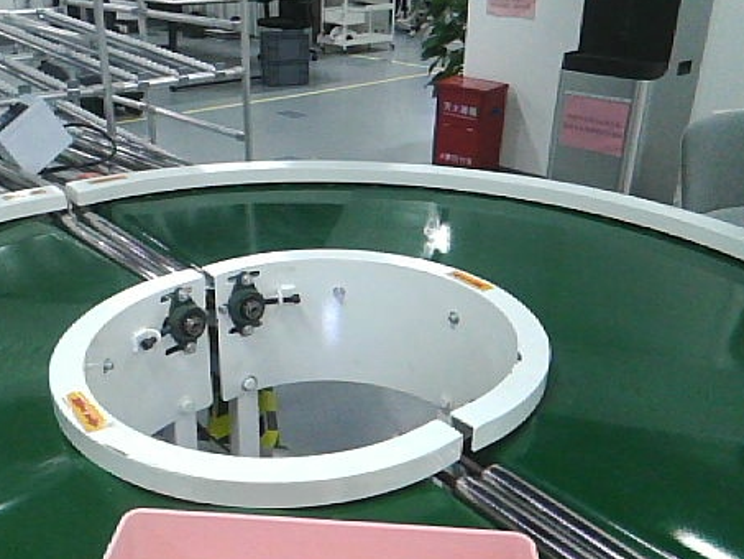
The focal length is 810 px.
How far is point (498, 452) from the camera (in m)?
0.898
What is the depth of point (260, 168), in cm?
176.5
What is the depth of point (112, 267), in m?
1.360
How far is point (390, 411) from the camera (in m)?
2.409
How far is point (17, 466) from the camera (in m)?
0.882
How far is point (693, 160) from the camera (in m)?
2.060
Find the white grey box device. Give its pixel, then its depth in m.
(30, 130), 2.008 m
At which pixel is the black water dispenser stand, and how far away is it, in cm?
(621, 102), 321.0 cm
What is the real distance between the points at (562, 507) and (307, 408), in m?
1.579
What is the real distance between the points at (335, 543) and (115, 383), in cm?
57.9
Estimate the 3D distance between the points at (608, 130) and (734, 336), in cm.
231.4
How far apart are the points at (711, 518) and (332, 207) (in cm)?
116.3
